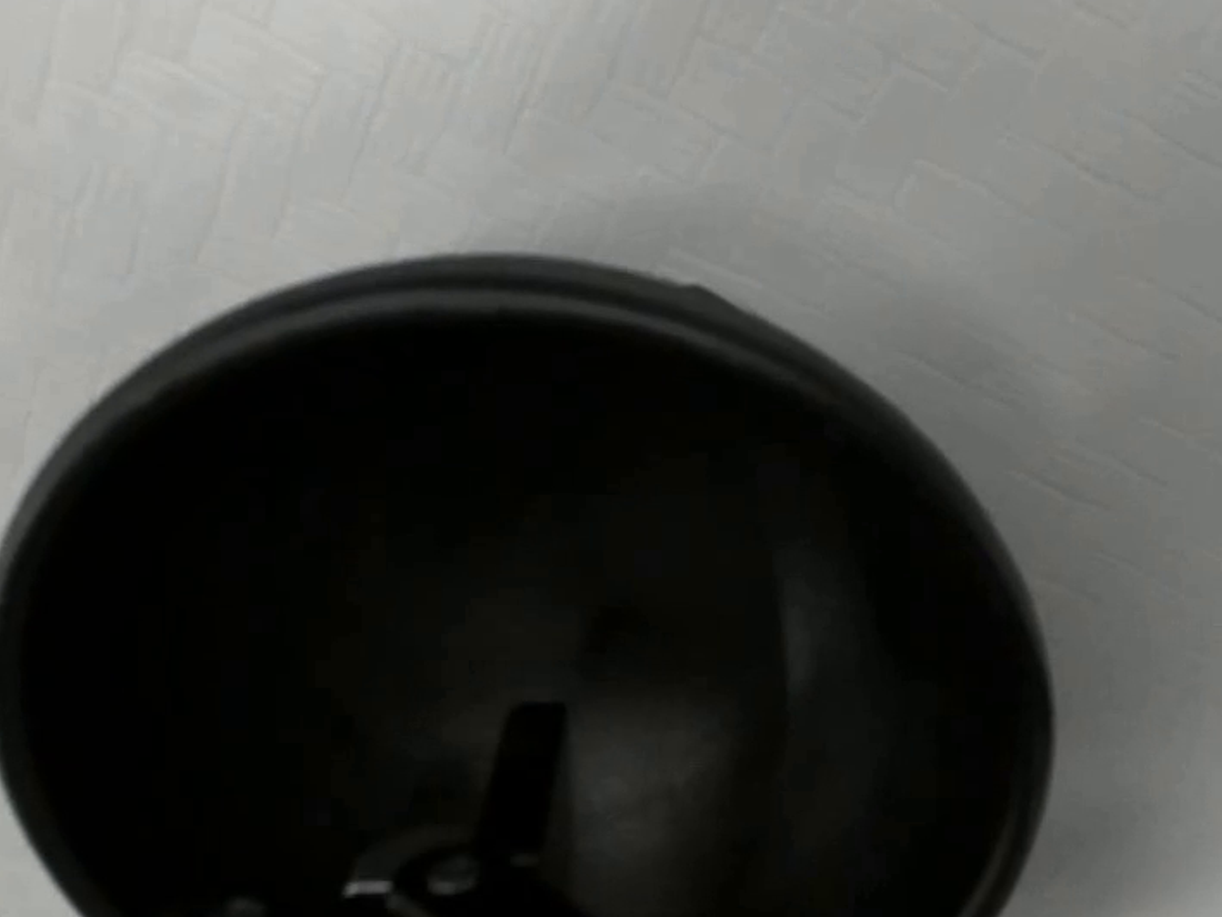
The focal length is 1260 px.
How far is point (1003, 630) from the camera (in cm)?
13.5
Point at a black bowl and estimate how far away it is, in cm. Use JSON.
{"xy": [481, 483], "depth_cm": 18.1}
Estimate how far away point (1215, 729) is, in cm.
21.7
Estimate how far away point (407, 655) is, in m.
0.191
